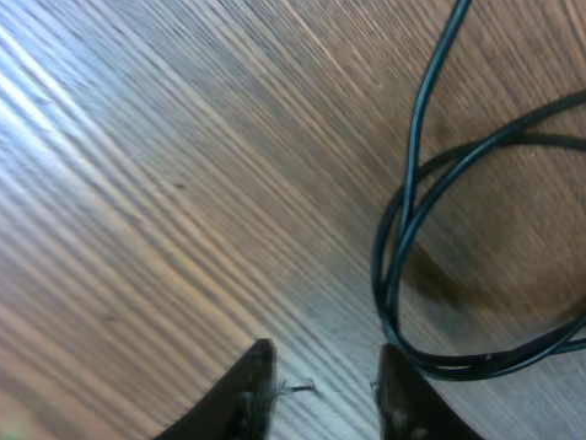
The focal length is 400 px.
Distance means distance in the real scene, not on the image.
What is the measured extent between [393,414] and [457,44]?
9.5 centimetres

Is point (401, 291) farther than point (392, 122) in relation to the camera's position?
Yes

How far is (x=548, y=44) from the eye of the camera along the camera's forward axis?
10.3 centimetres

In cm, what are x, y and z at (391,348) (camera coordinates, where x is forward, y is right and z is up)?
(8.6, 2.2, -2.8)

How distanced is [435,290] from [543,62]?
8.1cm

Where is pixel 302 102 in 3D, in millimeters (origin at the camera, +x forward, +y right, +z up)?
(116, 3, 34)

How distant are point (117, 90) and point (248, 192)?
4.7cm

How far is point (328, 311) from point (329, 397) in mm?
46

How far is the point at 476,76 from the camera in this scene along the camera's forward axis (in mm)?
109

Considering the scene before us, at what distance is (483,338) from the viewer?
149mm

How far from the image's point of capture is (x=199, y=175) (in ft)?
0.423

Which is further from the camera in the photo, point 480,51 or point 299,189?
point 299,189

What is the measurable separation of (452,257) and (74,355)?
0.153 meters

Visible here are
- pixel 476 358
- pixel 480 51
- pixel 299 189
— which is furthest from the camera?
pixel 476 358

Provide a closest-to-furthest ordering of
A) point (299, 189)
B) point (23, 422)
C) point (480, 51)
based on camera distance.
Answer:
point (480, 51)
point (299, 189)
point (23, 422)

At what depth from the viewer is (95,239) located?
14.2 cm

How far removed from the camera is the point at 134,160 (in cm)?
12.9

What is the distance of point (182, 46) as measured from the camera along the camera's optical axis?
0.370 ft

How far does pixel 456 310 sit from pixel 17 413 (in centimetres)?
19.3

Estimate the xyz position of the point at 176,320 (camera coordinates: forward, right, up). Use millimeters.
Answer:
(156, -44, -38)

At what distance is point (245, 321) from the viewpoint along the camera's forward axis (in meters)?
0.154

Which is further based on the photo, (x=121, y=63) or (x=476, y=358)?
(x=476, y=358)

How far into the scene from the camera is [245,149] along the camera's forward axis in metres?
0.124
